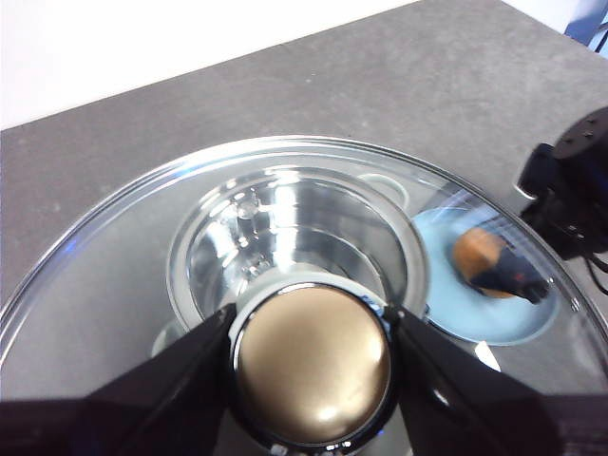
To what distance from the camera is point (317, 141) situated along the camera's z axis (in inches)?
7.92

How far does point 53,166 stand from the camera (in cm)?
64.5

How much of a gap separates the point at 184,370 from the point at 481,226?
14.7cm

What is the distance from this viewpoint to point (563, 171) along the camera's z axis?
0.368m

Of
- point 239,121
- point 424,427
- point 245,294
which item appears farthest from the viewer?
point 239,121

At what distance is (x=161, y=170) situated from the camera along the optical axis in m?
0.189

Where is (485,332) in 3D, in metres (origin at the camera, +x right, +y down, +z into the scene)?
(0.200, 0.119, 0.496)

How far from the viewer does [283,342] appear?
0.103m

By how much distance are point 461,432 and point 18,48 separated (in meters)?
0.761

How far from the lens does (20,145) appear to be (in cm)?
67.1

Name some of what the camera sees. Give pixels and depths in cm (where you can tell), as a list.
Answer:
- potato (475, 251): 51.0 cm
- glass lid (115, 247)

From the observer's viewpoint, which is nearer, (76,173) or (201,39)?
(76,173)

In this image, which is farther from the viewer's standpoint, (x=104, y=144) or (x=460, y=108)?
(x=460, y=108)

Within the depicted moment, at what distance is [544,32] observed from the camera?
36.41 inches

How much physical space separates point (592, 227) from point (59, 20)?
720mm

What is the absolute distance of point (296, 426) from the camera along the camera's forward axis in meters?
0.097

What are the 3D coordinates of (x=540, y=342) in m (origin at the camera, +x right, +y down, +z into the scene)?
(0.262, 0.131, 0.497)

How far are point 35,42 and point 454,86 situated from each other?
0.684m
